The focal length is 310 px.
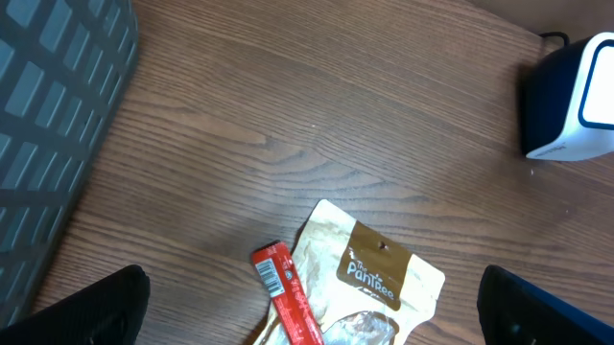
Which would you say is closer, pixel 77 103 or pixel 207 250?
pixel 77 103

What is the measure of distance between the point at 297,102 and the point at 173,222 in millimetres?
168

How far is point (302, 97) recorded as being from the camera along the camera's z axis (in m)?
0.32

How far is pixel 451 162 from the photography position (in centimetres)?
34.9

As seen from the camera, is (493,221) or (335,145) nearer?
(335,145)

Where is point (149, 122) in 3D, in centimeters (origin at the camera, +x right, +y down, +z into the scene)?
(-14.9, -4.8, 29.0)

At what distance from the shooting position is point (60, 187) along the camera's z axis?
21.4 cm

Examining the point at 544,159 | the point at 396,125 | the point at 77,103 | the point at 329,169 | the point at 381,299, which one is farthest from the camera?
the point at 544,159

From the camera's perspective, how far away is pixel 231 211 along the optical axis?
0.29 m

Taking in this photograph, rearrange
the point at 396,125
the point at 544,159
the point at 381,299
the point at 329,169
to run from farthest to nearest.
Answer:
1. the point at 544,159
2. the point at 396,125
3. the point at 329,169
4. the point at 381,299

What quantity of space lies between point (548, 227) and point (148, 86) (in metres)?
0.46

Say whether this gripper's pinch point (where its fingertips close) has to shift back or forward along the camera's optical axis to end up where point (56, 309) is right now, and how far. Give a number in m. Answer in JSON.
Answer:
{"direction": "back", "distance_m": 0.029}

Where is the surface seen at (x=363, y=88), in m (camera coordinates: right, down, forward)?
(0.059, -0.092, 0.339)

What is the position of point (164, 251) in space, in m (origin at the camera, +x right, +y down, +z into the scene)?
(-0.130, 0.070, 0.279)

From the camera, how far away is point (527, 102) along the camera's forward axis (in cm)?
36.6

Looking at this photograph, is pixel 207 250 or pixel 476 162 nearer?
pixel 207 250

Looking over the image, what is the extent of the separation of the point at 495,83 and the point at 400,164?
166 millimetres

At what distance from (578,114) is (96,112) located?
0.43 m

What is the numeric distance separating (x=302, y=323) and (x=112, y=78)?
251 millimetres

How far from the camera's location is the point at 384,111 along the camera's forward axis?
34.0cm

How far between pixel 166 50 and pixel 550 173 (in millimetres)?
454

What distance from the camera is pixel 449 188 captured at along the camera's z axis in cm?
34.4

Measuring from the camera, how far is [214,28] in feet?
1.03

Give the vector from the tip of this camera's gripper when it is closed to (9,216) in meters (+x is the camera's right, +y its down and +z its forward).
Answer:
(-0.163, -0.010, 0.073)

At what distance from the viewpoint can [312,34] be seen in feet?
1.10

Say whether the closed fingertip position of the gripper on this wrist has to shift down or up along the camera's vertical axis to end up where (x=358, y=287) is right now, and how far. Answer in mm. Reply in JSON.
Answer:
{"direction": "down", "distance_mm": 69}

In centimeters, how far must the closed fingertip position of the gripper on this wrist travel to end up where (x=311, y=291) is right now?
20.0
